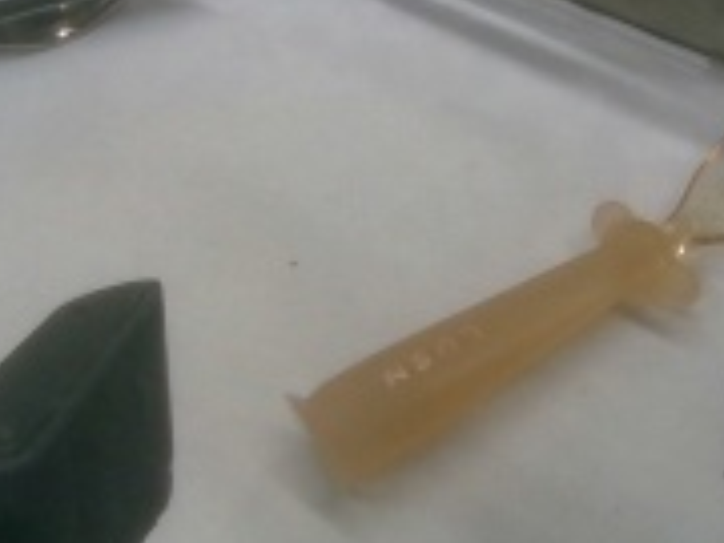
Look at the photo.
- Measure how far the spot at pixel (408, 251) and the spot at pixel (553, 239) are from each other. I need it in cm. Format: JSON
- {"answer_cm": 3.1}
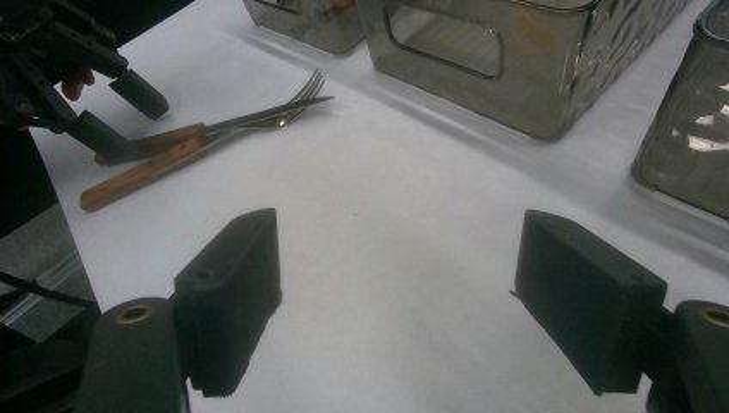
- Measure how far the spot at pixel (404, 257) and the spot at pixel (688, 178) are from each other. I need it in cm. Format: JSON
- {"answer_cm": 12.6}
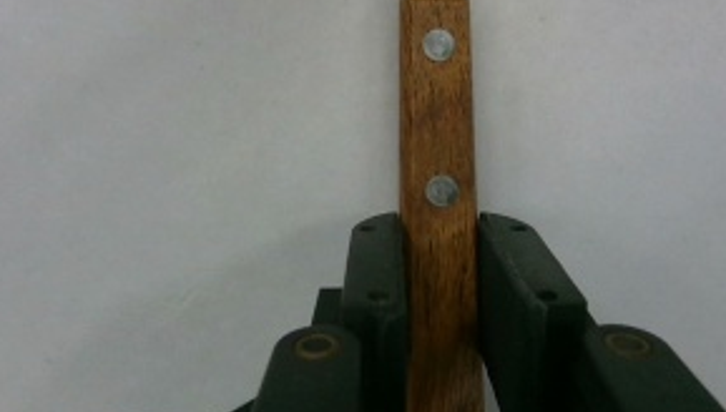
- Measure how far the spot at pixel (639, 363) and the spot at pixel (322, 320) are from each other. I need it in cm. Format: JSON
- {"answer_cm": 4.3}
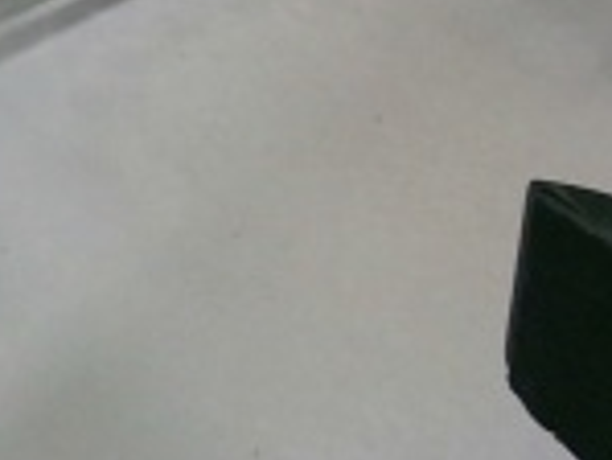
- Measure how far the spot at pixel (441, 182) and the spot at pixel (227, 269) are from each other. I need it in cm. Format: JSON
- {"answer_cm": 7.4}
